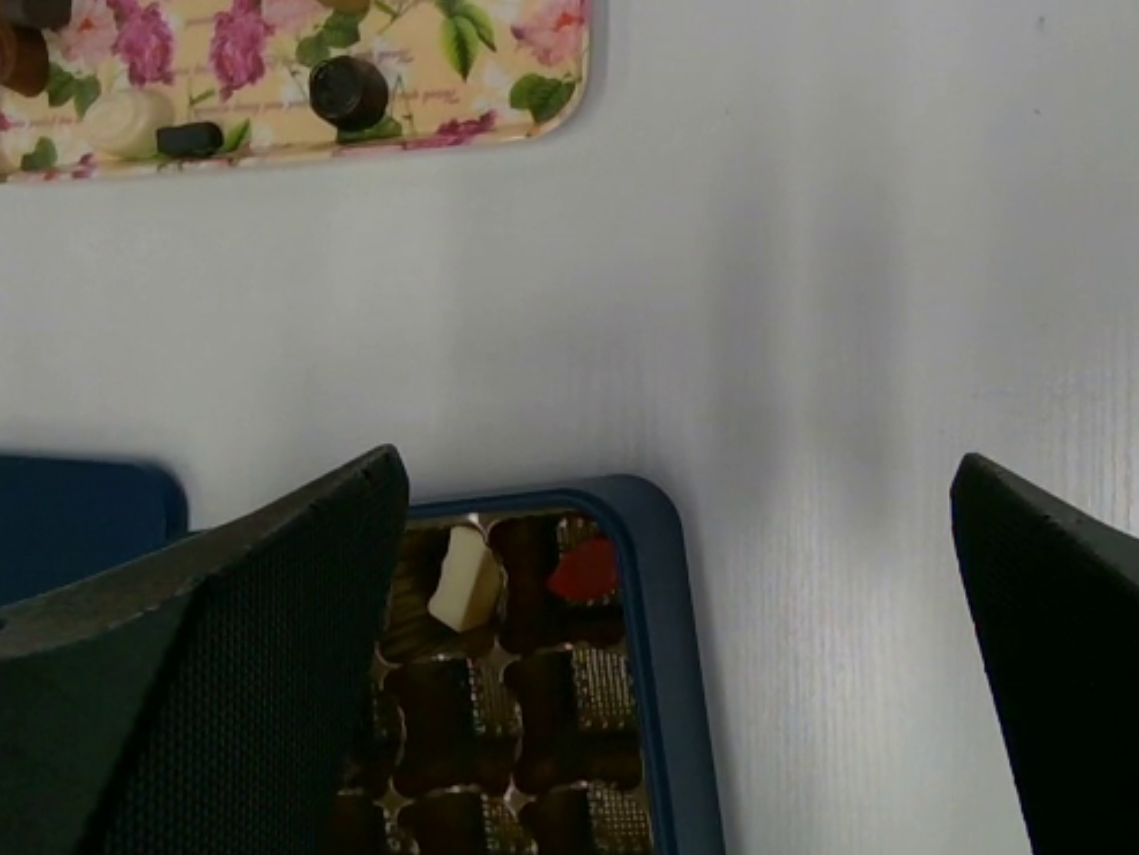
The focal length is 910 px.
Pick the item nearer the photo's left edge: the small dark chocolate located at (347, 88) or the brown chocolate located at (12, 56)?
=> the brown chocolate
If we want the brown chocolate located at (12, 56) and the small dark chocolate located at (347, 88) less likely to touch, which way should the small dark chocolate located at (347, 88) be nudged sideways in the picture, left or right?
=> right
